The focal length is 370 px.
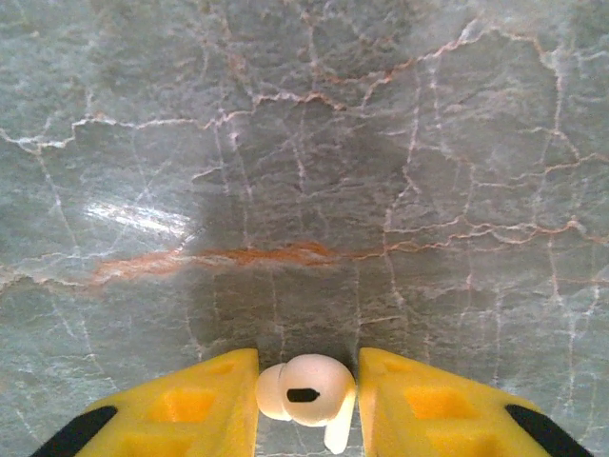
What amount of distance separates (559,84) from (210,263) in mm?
75

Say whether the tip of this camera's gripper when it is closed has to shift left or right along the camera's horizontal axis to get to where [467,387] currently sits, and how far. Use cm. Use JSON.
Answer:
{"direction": "right", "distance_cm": 3.0}

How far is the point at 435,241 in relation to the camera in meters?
0.077

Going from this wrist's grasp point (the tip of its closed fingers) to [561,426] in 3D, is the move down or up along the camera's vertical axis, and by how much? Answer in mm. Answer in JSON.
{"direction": "down", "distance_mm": 19}

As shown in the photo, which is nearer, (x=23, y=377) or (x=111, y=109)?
(x=111, y=109)

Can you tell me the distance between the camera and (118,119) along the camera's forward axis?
0.069 m

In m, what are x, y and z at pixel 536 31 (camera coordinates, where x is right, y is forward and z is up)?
(0.038, 0.061, 0.032)

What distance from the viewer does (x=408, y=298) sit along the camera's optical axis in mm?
83

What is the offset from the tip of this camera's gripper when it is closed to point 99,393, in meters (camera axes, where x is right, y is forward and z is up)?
(-0.056, 0.005, -0.010)

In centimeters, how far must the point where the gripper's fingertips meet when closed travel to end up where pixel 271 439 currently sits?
3.0

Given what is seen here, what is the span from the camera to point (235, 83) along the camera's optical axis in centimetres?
6.6

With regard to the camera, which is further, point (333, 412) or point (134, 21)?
point (333, 412)

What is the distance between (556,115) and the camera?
6.6cm

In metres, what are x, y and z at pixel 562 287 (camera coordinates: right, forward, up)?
(0.056, 0.081, -0.014)

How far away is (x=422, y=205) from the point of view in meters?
0.074

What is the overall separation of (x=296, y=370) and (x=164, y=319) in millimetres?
33

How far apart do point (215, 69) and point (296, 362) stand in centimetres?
6.4

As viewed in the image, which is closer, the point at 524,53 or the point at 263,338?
the point at 524,53

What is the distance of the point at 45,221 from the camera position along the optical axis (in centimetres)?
7.8

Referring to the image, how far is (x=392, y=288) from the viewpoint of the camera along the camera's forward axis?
0.083 meters

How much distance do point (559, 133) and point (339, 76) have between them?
0.042m

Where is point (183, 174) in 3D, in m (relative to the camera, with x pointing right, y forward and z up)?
(-0.025, 0.073, 0.010)

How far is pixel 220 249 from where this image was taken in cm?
8.0

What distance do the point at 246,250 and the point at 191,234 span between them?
1.2 cm

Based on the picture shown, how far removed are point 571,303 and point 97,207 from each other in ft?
0.345
